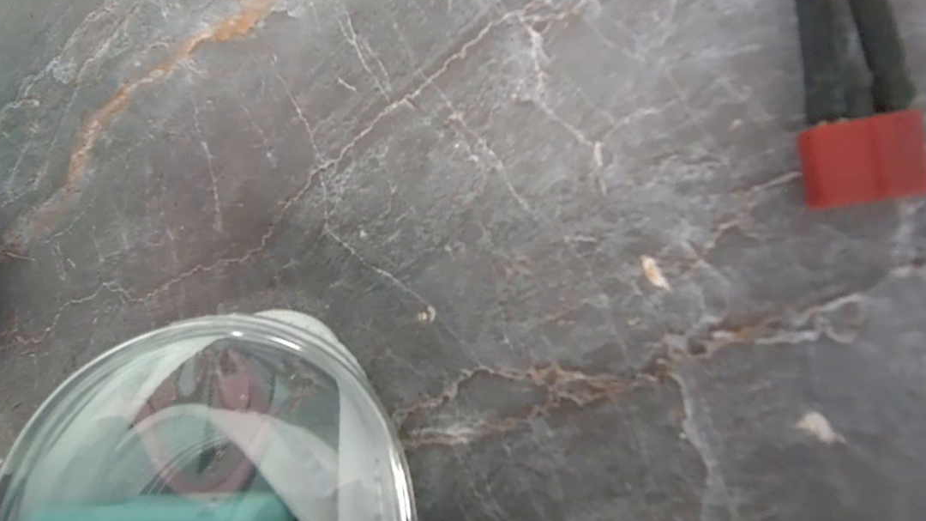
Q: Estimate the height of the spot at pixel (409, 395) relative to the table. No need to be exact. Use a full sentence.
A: The spot at pixel (409, 395) is 0 cm above the table.
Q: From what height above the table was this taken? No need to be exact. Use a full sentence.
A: The camera is 10 cm above the table.
